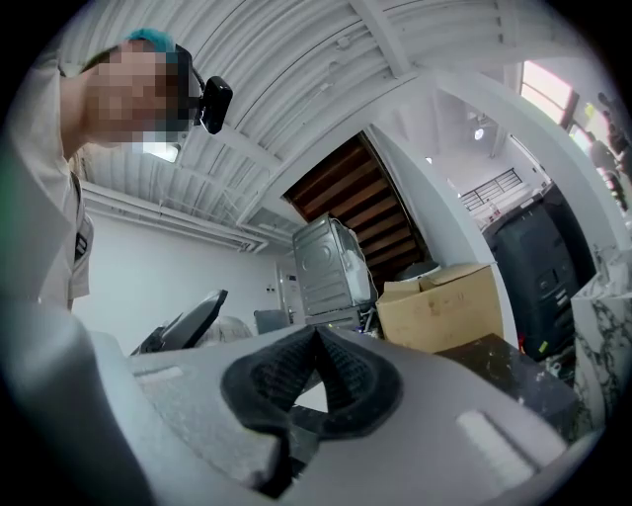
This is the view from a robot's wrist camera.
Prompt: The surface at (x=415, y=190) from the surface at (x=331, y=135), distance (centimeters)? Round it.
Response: 104 centimeters

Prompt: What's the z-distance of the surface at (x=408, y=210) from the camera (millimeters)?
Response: 2380 millimeters

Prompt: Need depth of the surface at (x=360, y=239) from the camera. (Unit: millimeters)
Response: 2371 millimeters

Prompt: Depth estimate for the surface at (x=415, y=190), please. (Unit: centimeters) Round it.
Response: 131 centimeters

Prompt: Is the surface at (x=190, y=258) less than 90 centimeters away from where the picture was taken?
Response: no

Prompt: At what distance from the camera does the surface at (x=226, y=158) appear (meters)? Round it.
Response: 1.48 meters

